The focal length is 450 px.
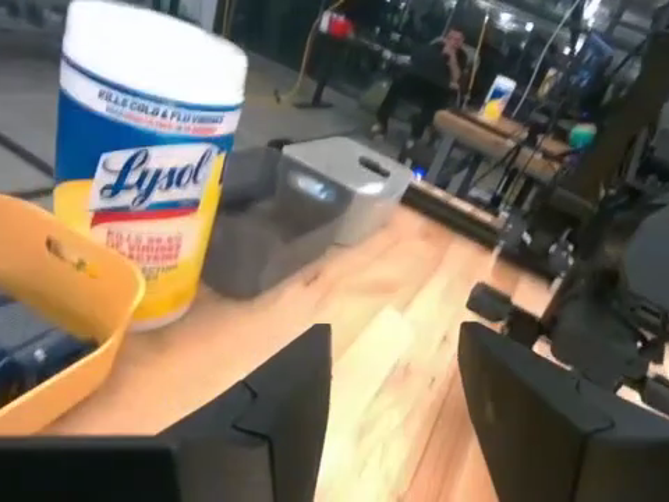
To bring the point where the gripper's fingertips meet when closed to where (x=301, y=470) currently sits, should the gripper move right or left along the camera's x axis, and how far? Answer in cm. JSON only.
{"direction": "left", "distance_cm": 2.2}

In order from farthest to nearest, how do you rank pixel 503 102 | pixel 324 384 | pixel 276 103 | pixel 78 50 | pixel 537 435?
pixel 276 103, pixel 503 102, pixel 78 50, pixel 324 384, pixel 537 435

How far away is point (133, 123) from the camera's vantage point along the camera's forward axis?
265 millimetres

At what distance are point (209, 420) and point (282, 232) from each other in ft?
1.669

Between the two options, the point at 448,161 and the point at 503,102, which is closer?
the point at 448,161

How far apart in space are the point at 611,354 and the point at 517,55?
4014mm

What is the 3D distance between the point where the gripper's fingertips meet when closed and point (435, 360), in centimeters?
35.6

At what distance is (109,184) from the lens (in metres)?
0.284

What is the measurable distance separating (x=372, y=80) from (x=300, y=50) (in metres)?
0.918

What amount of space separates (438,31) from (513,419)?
459.4 centimetres

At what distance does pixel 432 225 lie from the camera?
758 mm

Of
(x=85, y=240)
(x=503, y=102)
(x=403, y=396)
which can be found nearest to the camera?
(x=85, y=240)

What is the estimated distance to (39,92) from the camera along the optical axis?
287.2 centimetres

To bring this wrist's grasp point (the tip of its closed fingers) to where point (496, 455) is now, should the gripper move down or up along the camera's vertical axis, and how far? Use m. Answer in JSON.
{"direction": "down", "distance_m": 0.019}

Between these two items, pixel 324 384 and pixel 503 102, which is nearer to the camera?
pixel 324 384

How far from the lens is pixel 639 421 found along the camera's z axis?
58 millimetres

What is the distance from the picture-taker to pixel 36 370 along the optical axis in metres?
0.262

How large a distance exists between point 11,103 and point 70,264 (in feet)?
9.601

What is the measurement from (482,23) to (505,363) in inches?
176.15

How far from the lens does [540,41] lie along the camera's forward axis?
362.0 cm

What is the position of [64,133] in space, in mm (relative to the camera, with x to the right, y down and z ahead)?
(-164, -72, 284)

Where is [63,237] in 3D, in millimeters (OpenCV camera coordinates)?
(-179, -9, 308)

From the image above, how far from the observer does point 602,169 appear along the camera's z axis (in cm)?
59.9

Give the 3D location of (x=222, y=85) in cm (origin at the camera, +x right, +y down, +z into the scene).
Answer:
(-6.8, -10.1, 28.0)

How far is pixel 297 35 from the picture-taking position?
489.2cm

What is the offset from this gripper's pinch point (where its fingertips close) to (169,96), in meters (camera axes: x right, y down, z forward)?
(-0.110, -0.108, 0.154)
